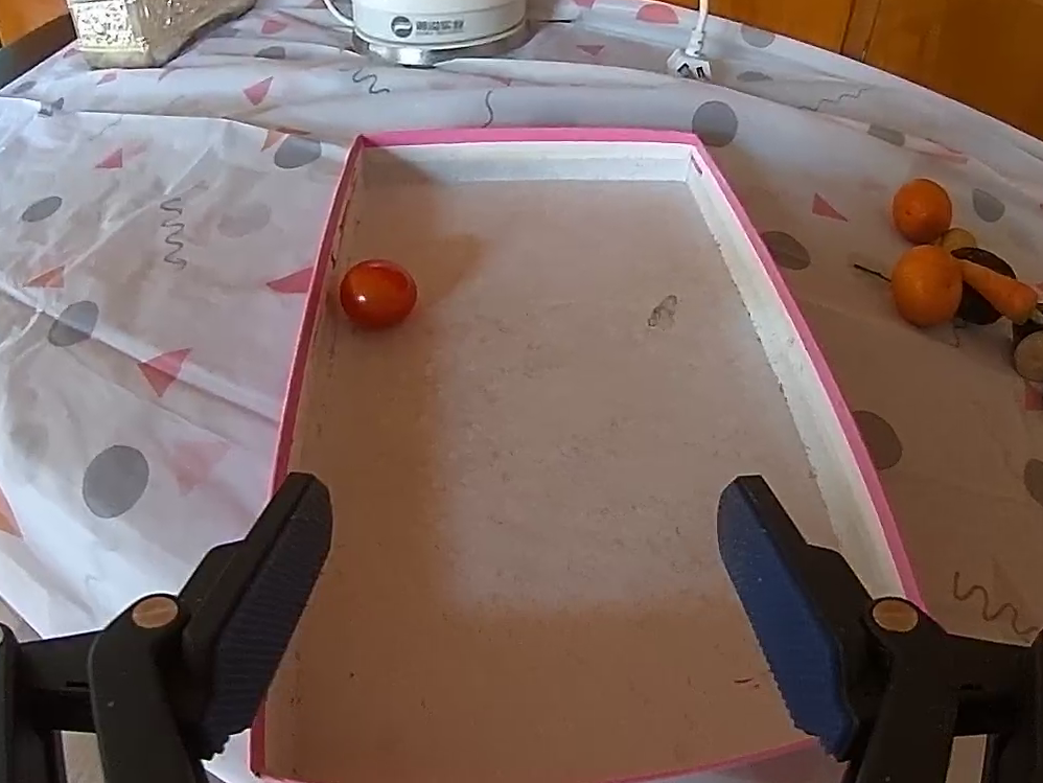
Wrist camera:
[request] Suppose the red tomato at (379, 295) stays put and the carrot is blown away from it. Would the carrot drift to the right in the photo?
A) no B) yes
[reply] B
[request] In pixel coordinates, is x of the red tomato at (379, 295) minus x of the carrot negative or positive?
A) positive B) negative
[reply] B
